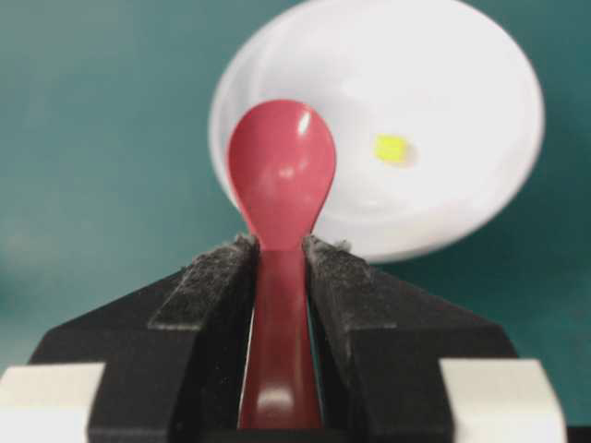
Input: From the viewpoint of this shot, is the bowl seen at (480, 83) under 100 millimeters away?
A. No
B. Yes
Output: A
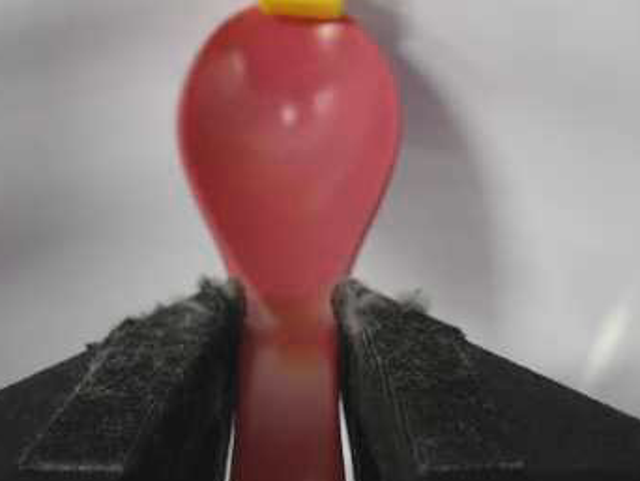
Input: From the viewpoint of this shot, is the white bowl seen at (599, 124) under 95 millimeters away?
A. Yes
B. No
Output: B
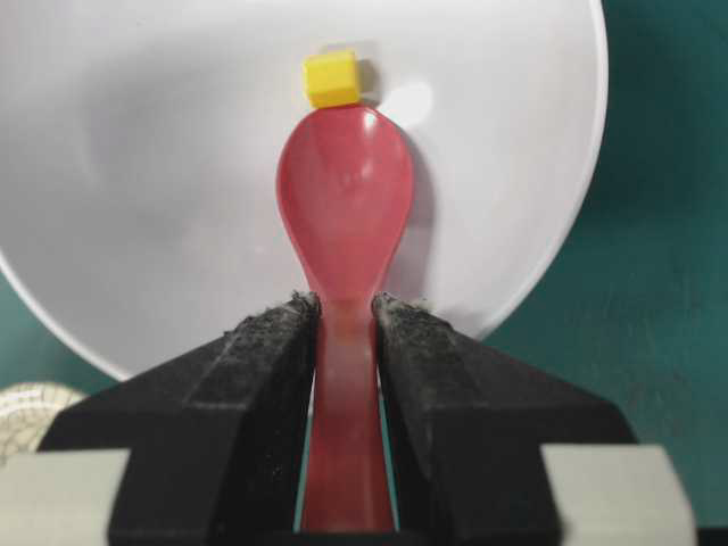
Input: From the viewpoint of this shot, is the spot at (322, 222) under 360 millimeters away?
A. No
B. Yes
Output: B
